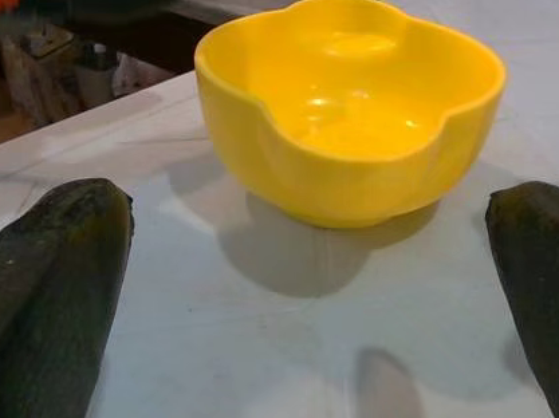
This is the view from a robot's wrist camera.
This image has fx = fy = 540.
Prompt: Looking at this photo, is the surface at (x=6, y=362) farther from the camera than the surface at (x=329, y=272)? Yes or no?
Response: no

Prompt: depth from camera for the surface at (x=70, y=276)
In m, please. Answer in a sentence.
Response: The camera is separated from the surface at (x=70, y=276) by 0.075 m.

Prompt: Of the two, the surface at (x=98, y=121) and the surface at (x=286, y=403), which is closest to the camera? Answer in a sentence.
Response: Between the surface at (x=98, y=121) and the surface at (x=286, y=403), the one that comes first in depth is the surface at (x=286, y=403).

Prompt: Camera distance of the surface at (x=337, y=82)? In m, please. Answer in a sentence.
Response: The surface at (x=337, y=82) appears at a camera distance of 0.252 m.

